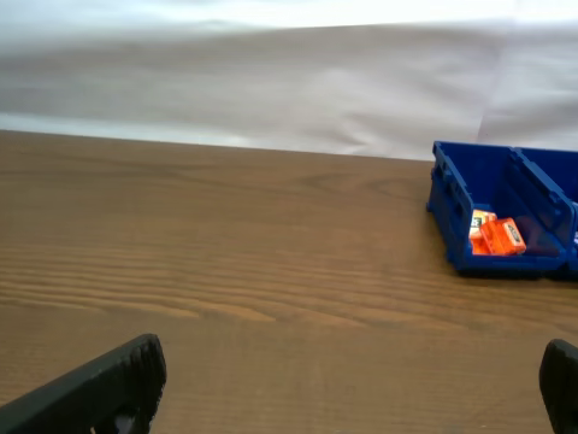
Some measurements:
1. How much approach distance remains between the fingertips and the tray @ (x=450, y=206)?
30.3 cm
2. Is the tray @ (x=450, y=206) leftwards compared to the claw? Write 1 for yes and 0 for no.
0
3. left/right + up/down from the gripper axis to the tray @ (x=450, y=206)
9.1 cm to the right, 9.7 cm down
